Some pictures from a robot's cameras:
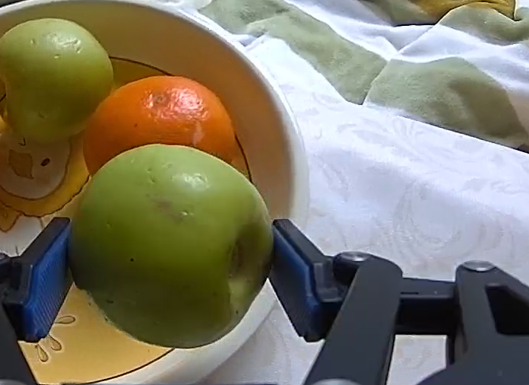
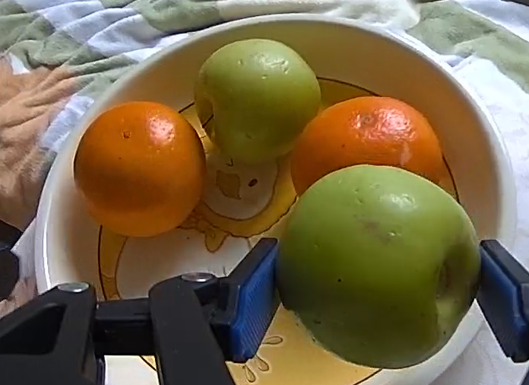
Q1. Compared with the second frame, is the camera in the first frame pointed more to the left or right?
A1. right

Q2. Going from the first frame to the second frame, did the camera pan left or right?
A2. left

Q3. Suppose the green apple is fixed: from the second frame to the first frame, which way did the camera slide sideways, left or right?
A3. right

